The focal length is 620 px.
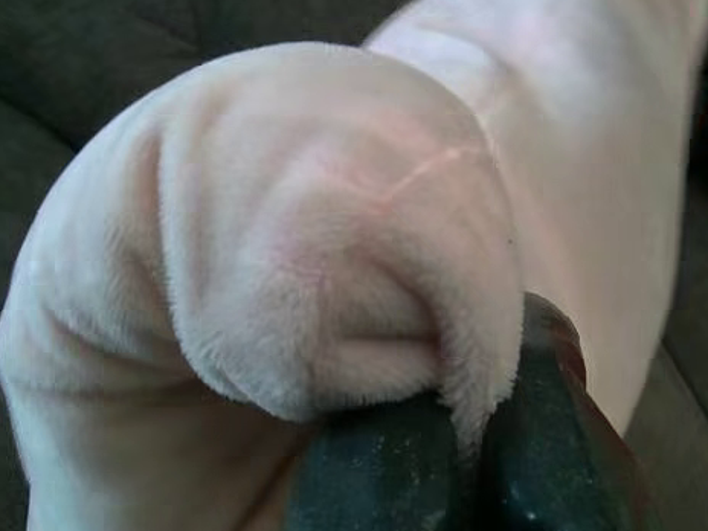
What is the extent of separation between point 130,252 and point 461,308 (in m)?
0.037

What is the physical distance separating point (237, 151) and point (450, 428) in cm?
3.7

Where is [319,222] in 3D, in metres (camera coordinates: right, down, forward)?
(-0.003, -0.004, 0.062)

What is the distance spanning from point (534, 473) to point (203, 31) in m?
0.529

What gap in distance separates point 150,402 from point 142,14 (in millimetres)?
481

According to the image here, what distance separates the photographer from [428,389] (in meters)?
0.063

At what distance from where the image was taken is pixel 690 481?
47.5 cm

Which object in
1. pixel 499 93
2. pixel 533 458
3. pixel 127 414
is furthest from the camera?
pixel 499 93

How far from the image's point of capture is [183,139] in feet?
0.232

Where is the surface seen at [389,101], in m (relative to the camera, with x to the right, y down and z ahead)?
(0.004, -0.019, 0.071)

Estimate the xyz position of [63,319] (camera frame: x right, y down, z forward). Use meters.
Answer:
(-0.036, 0.007, 0.080)

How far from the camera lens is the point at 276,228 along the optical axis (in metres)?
0.063

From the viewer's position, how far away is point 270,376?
0.062 m

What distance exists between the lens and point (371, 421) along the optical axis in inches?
2.42

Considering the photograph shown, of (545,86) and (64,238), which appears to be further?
(545,86)

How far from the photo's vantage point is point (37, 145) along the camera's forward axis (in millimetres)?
505

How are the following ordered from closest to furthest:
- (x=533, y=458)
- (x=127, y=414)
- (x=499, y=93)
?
(x=533, y=458)
(x=127, y=414)
(x=499, y=93)

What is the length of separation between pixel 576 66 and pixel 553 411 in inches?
5.97

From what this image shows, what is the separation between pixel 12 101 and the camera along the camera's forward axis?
0.504 m

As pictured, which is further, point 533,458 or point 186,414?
point 186,414

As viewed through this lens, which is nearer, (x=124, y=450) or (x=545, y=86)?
(x=124, y=450)

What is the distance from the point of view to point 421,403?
6.3 cm
